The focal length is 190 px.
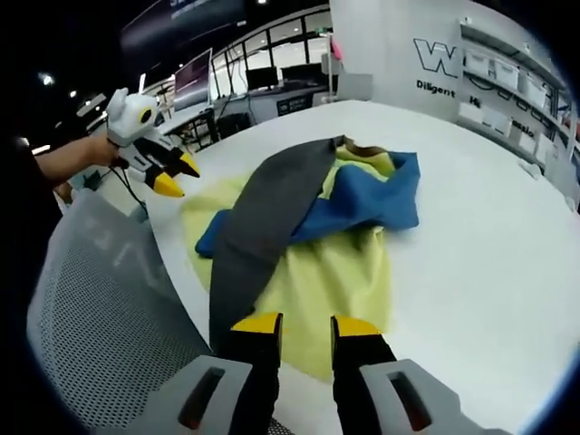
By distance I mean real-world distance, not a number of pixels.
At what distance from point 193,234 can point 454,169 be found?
0.520 metres

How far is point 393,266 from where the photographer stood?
0.591ft

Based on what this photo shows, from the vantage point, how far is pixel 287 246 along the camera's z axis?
209 millimetres

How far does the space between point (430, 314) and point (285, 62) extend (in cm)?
462.5

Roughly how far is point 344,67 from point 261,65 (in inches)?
113.15

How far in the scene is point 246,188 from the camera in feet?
0.969

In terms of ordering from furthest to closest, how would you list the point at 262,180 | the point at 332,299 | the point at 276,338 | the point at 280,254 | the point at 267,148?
the point at 267,148 > the point at 262,180 > the point at 280,254 > the point at 332,299 > the point at 276,338

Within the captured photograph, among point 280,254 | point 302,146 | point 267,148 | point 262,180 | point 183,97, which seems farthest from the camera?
point 183,97

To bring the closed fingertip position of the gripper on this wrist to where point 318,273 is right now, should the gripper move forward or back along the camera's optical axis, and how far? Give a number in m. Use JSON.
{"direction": "forward", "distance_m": 0.056}

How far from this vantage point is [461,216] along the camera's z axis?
0.214 m

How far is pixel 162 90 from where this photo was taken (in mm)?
3324

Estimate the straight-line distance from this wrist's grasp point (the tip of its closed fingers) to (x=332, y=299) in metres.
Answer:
0.038

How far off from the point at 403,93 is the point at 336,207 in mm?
2658

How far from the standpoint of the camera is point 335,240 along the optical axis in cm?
20.6

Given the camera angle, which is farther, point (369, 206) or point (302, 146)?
point (302, 146)

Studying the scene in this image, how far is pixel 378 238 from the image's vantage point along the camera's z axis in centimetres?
19.5

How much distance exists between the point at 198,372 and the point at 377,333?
7.9 centimetres

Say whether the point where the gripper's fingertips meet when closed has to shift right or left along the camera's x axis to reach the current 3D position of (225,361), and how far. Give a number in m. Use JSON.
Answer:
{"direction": "left", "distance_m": 0.040}

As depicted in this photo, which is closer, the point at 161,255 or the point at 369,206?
the point at 369,206

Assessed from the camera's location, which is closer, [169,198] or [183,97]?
[169,198]

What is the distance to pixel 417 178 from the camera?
0.790 ft

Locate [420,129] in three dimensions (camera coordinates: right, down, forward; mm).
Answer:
(425, -346, 520)

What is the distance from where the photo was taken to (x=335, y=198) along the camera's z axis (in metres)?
0.216

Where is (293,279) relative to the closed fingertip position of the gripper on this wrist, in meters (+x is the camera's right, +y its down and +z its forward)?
(-0.018, -0.004, 0.053)

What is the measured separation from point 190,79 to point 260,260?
814 millimetres

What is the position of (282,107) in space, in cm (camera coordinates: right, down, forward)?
(-21.4, -139.7, 193.3)

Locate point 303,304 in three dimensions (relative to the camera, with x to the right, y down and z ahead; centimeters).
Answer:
(0.2, 7.0, 16.1)
